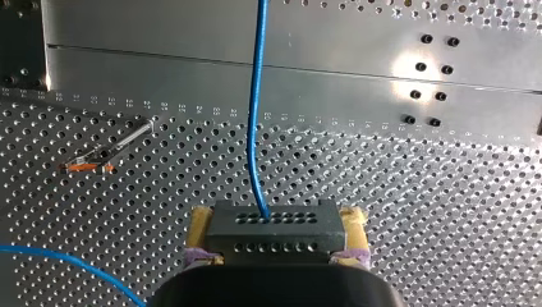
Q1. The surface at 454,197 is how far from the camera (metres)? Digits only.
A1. 0.485

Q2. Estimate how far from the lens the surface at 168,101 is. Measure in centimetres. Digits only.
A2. 44.3

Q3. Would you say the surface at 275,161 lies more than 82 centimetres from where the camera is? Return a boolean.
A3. False

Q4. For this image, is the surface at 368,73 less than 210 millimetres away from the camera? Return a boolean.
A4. False

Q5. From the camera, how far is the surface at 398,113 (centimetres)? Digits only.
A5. 45.0

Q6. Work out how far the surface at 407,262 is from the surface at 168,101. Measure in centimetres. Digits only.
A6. 36.7

